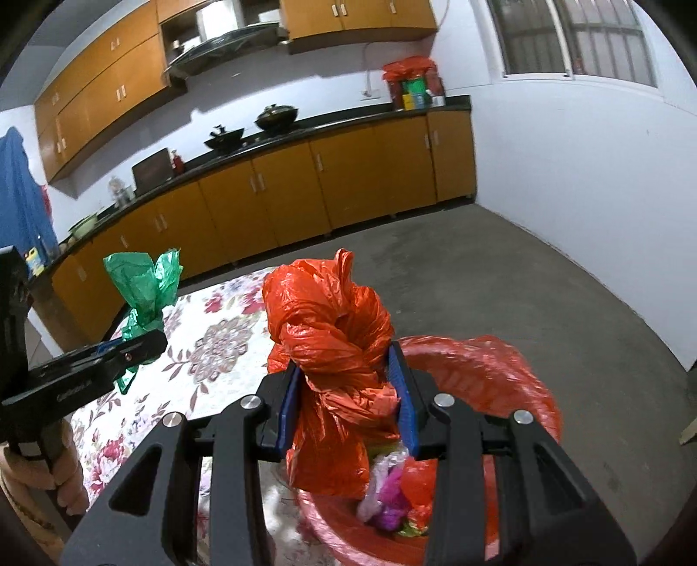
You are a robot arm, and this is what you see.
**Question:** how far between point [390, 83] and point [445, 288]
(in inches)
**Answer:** 67.4 inches

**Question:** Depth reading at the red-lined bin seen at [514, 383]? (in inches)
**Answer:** 9.6 inches

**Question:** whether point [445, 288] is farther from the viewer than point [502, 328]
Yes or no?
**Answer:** yes

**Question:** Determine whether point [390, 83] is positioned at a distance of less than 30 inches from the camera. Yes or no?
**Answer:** no

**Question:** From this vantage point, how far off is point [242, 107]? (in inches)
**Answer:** 65.5 inches

